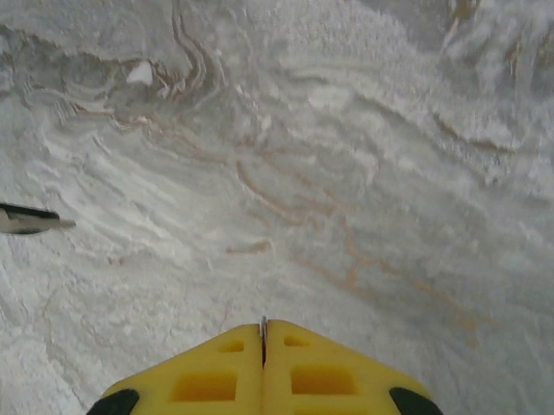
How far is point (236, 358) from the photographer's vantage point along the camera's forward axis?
0.075m

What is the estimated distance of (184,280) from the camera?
8.44 inches

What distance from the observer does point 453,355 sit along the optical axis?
0.170 metres

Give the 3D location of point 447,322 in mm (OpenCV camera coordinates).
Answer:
(71, 48, 174)

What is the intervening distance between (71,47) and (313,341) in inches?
12.33

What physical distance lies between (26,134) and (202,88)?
0.143 meters

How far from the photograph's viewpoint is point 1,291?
9.80 inches

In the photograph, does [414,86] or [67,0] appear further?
[67,0]

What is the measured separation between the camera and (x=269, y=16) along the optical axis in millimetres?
251

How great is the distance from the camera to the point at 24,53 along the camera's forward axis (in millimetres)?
316

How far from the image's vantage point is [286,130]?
22.3 centimetres

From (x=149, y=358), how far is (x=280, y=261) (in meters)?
0.084

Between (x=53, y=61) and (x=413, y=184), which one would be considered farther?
(x=53, y=61)

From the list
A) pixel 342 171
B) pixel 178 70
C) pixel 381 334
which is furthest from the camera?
pixel 178 70

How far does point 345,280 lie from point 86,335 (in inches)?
5.70

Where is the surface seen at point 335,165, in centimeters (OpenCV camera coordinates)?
(3.0, -2.1, 20.9)

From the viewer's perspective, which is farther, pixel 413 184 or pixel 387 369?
pixel 413 184

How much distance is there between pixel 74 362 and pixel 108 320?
0.029 meters

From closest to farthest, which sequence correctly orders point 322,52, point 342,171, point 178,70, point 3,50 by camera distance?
point 342,171 → point 322,52 → point 178,70 → point 3,50

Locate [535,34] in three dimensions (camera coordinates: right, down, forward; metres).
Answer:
(0.126, -0.084, 0.198)

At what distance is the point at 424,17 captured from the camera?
0.219m

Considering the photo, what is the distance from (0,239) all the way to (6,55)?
166mm

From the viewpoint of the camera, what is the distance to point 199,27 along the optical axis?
0.874 ft
